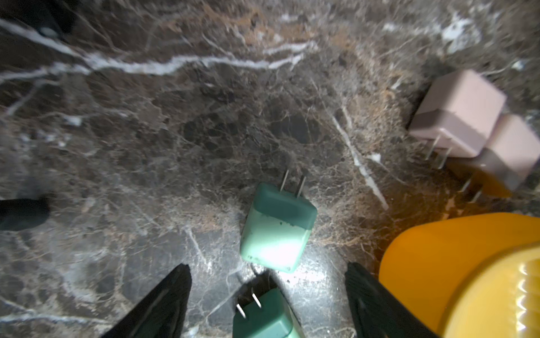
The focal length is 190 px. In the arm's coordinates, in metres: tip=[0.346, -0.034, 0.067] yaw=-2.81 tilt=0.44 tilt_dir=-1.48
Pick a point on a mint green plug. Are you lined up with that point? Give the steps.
Mint green plug: pixel (282, 215)
Spot straight below the gripper: (262, 249)
Error right in the image: about 0.013 m
Error up in the image: about 0.020 m
Image right, in the arm's axes = (cos(yaw), sin(yaw)) = (cos(-2.81), sin(-2.81)) = (-0.946, -0.326)
Image up, in the arm's axes = (-sin(yaw), cos(yaw)) = (0.326, -0.946)
Move = error right * image right + error up * image up = 0.013 * (-0.946, -0.326) + 0.020 * (0.326, -0.946) = (-0.006, -0.023) m
Goal = tip + move = (0.346, -0.034) + (-0.006, -0.023) = (0.340, -0.057) m
Length of the move = sqrt((-0.006)^2 + (-0.023)^2) = 0.024 m
Lined up (within 0.02 m)? 0.024 >= 0.02, so no
